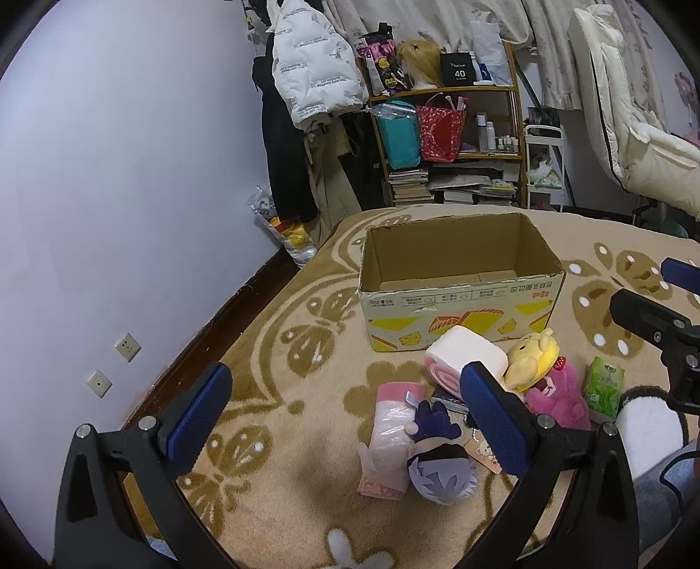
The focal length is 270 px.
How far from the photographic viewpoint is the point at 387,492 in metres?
0.20

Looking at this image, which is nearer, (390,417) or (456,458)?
(456,458)

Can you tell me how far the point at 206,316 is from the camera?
1.14 metres

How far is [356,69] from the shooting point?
863mm

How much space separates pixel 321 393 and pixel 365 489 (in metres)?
0.14

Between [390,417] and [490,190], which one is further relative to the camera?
[490,190]

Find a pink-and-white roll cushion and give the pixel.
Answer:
(464, 357)

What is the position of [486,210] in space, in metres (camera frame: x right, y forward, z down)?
(0.359, 0.606, -0.191)

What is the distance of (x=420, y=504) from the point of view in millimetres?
187

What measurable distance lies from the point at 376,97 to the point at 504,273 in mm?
1042

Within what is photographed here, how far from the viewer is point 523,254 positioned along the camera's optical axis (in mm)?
353

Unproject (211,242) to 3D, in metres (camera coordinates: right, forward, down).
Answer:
(-0.615, 1.120, -0.196)

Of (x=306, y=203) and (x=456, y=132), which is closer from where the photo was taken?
(x=456, y=132)

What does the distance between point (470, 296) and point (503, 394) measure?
0.21 metres

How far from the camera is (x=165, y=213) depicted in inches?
35.29

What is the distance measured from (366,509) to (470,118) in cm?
146.0

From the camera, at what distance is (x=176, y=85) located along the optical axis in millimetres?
768

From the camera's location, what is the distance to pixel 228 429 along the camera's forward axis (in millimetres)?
316
